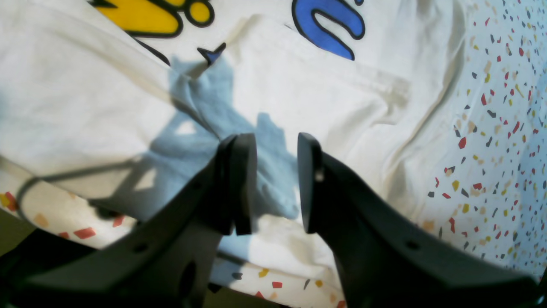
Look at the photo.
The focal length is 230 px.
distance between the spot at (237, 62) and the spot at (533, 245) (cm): 52
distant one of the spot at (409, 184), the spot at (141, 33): spot at (409, 184)
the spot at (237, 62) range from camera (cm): 17
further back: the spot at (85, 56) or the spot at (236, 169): spot at (85, 56)
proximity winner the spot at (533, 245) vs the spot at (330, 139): spot at (330, 139)
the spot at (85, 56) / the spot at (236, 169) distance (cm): 13
